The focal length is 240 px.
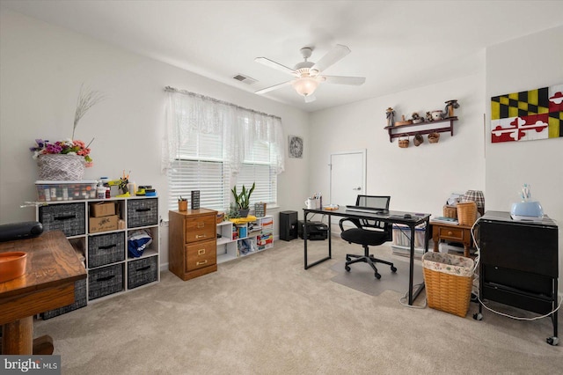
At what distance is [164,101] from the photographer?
3.29 meters

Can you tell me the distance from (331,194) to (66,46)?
4.62 m

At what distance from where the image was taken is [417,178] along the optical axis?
4184 millimetres

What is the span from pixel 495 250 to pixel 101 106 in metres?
4.22

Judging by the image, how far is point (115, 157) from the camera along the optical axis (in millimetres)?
2887

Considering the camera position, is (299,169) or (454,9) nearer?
(454,9)

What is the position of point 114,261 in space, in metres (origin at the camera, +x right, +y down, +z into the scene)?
(-1.75, 0.77, 2.56)

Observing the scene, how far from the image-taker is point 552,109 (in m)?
2.55

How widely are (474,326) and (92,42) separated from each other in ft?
15.5

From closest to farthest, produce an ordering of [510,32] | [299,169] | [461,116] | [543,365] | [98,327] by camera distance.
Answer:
[543,365] → [98,327] → [510,32] → [461,116] → [299,169]

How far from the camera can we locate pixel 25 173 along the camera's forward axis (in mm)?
2346

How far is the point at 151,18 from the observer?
2383 millimetres

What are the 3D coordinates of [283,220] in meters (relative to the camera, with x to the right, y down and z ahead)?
(0.04, 0.66, 4.85)

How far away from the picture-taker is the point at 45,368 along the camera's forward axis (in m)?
1.21

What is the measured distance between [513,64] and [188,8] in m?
3.52

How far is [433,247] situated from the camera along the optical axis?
11.9ft

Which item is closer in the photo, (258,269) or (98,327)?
(98,327)

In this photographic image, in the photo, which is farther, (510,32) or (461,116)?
(461,116)

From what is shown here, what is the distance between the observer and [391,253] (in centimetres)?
406

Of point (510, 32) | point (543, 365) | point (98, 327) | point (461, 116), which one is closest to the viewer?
point (543, 365)

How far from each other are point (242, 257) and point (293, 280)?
116cm

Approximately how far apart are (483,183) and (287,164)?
3282 mm

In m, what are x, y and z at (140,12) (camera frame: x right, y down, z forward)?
(-1.33, -1.65, 2.30)
